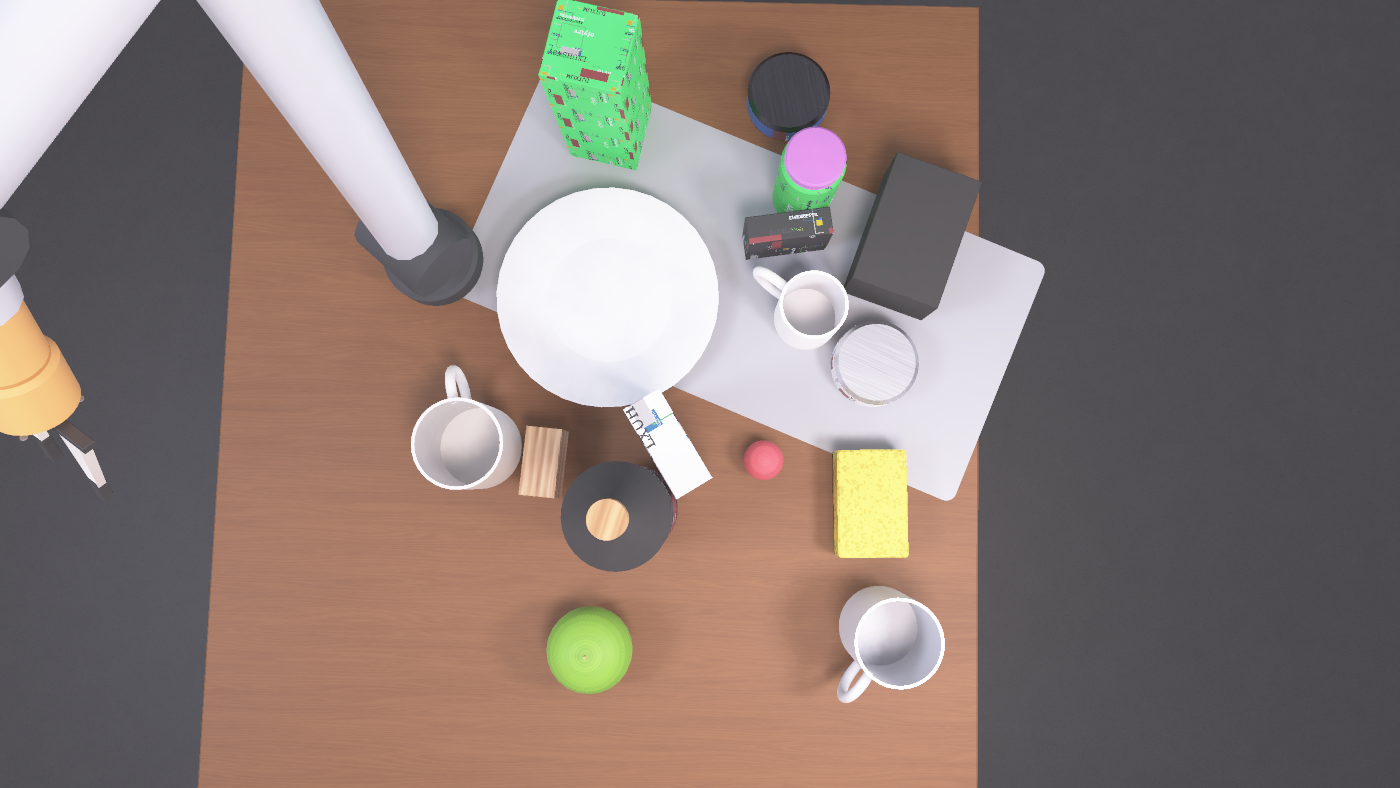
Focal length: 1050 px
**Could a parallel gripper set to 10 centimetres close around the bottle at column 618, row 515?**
Yes

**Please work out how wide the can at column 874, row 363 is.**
8.7 centimetres

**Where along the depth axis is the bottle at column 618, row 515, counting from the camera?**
75.7 centimetres

